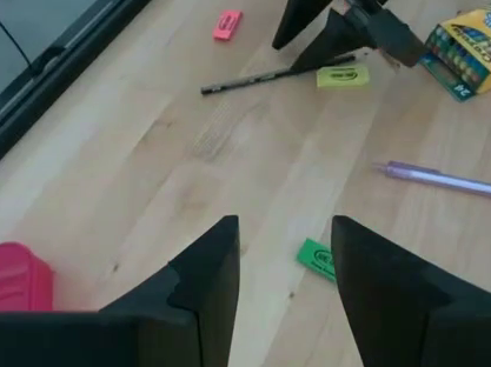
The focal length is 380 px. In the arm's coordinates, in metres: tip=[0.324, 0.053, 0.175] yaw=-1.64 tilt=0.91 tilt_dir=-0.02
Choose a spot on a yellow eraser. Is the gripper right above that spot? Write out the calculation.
Yellow eraser: pixel (340, 77)
Where the gripper would land: (283, 334)
Offset right in the image ≈ 0.065 m
Offset up in the image ≈ 0.232 m
Image right, in the arm's axes = (cos(yaw), sin(yaw)) = (cos(-1.64), sin(-1.64)) = (-0.069, -0.998)
Image up, in the arm's axes = (-sin(yaw), cos(yaw)) = (0.998, -0.069)
Move = offset right × image right + offset up × image up = 0.065 × (-0.069, -0.998) + 0.232 × (0.998, -0.069) = (0.227, -0.081) m
Goal = tip + move = (0.324, 0.053) + (0.227, -0.081) = (0.551, -0.028) m
Length of the move = √(0.227² + (-0.081)²) = 0.241 m
Lined up (within 0.02 m)? 0.241 ≥ 0.02, so no
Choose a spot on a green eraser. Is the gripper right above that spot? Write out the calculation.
Green eraser: pixel (318, 260)
Where the gripper would land: (283, 334)
Offset right in the image ≈ 0.028 m
Offset up in the image ≈ 0.050 m
Image right, in the arm's axes = (cos(yaw), sin(yaw)) = (cos(-1.64), sin(-1.64)) = (-0.069, -0.998)
Image up, in the arm's axes = (-sin(yaw), cos(yaw)) = (0.998, -0.069)
Move = offset right × image right + offset up × image up = 0.028 × (-0.069, -0.998) + 0.050 × (0.998, -0.069) = (0.048, -0.031) m
Goal = tip + move = (0.324, 0.053) + (0.048, -0.031) = (0.372, 0.022) m
Length of the move = √(0.048² + (-0.031)²) = 0.057 m
Lined up (within 0.02 m)? 0.057 ≥ 0.02, so no
